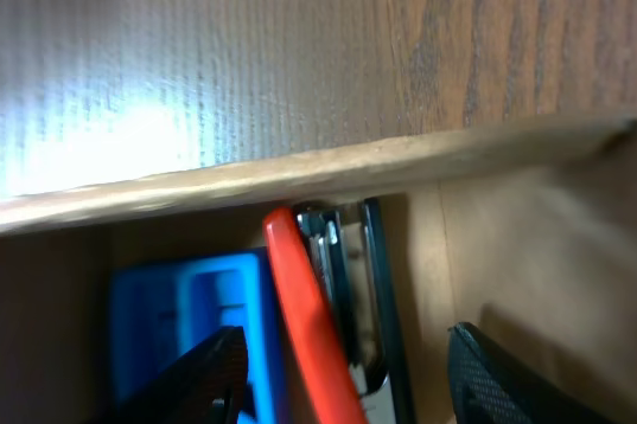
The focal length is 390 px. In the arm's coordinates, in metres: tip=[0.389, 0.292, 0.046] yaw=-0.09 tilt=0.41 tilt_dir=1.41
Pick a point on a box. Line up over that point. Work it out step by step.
Box: pixel (554, 212)
Where the gripper would land: (340, 306)
Offset right in the image ≈ 0.085 m
Offset up in the image ≈ 0.034 m
Image right, in the arm's axes = (cos(yaw), sin(yaw)) = (cos(-0.09), sin(-0.09)) = (0.996, -0.090)
Image up, in the arm's axes = (-sin(yaw), cos(yaw)) = (0.090, 0.996)
Move = offset right * image right + offset up * image up = 0.085 * (0.996, -0.090) + 0.034 * (0.090, 0.996) = (0.088, 0.026) m
New position = tip + move = (0.389, 0.292) + (0.088, 0.026) = (0.477, 0.318) m
Length of the move = sqrt(0.088^2 + 0.026^2) = 0.092 m
Lined up before moving (within 0.02 m)? 0.092 >= 0.02, so no
